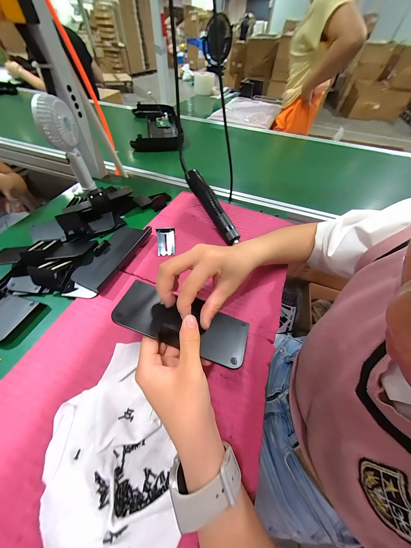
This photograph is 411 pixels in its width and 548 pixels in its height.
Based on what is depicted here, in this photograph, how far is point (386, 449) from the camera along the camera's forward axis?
0.159m

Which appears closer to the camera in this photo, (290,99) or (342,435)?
(342,435)

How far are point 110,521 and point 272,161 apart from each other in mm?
1402

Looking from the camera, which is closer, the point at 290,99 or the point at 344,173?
the point at 290,99

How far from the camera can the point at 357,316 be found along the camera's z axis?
22.6 centimetres

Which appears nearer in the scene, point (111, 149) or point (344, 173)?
point (111, 149)

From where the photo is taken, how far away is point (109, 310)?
0.295 meters

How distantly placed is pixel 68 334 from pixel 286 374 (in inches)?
15.40

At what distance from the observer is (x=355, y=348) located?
21.0cm

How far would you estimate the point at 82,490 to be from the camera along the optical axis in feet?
0.583

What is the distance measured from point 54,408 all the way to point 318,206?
185.5 centimetres

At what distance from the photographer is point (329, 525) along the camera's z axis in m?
0.271

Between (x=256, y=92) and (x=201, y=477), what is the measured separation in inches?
69.48

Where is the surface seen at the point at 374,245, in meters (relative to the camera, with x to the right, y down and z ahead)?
(0.212, -0.036, 0.229)

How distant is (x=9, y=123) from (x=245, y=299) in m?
1.926

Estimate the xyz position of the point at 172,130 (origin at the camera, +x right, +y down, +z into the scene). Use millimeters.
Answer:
(-148, -639, 813)

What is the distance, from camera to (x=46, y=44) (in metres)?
0.345

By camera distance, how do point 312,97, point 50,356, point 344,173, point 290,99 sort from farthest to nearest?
1. point 344,173
2. point 290,99
3. point 312,97
4. point 50,356

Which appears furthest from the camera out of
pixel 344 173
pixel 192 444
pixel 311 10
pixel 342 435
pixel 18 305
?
pixel 344 173

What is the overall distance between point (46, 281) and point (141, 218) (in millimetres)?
239

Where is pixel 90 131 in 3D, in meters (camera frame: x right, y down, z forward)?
(-0.298, -0.368, 0.473)

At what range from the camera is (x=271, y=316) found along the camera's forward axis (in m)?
0.302

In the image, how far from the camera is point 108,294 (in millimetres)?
312
